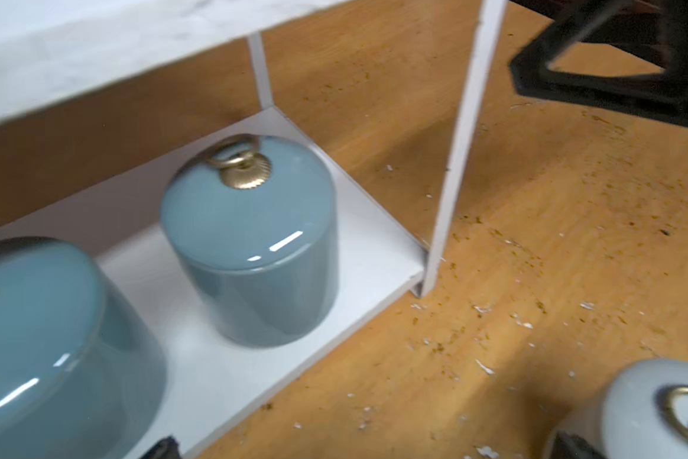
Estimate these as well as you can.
What's the biggest dimension of the blue canister at column 247, row 217, in centimetres? Roughly is fine. Just the number. 10
How wide must the gripper open to fit around the blue canister at column 247, row 217, in centimetres? Roughly is fine. Just the number. 7
What distance separates the white canister at column 684, row 434 from the camera, in centimetres? Roughly is fine. Just the number. 14
How far is the blue canister at column 247, row 217 away from the white canister at column 684, row 434, in centimetres? Roughly is fine. Just the number. 17
